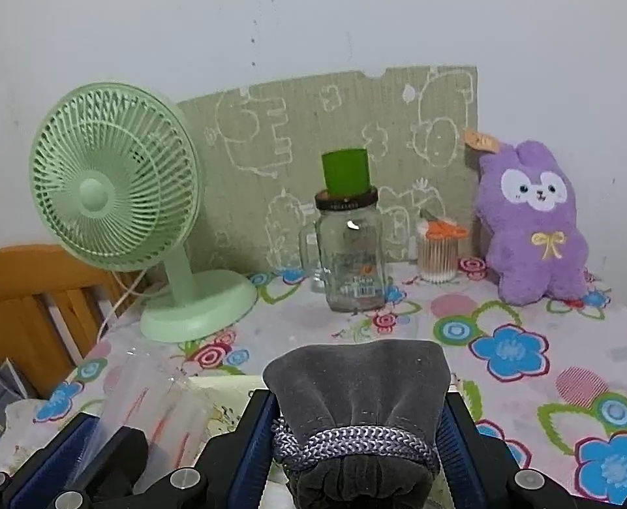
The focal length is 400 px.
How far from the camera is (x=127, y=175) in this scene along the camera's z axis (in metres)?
0.360

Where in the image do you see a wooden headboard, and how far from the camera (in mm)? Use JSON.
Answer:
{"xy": [14, 303], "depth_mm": 716}

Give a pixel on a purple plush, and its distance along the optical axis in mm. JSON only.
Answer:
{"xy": [536, 224], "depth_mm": 419}

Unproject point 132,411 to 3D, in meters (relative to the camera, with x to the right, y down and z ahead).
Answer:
(-0.067, 0.054, 0.127)

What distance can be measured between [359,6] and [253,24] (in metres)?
0.145

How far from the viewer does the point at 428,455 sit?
0.085m

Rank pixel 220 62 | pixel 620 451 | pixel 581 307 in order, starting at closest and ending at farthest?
pixel 620 451
pixel 581 307
pixel 220 62

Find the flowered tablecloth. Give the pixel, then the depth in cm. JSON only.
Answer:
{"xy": [588, 376], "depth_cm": 29.8}

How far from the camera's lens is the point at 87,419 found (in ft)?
0.377

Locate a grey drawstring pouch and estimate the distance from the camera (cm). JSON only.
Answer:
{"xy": [360, 395], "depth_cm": 10.0}

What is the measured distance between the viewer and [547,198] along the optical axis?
0.426 m

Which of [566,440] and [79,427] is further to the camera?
[566,440]

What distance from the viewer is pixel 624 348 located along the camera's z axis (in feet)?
1.039

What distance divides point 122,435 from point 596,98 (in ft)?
2.134

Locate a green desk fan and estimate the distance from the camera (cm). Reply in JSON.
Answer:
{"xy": [119, 198], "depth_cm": 36.8}

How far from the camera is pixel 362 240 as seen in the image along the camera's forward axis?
0.441m

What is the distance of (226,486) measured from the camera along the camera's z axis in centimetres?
7.3

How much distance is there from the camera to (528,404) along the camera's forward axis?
0.943ft

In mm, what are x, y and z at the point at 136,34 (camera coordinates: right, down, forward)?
(-279, -343, 513)

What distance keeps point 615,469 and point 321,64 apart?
557 millimetres

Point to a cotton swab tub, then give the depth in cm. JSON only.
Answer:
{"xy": [438, 254], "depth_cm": 49.8}

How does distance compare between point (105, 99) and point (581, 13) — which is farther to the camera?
point (581, 13)

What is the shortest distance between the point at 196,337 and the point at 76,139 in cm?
27.4
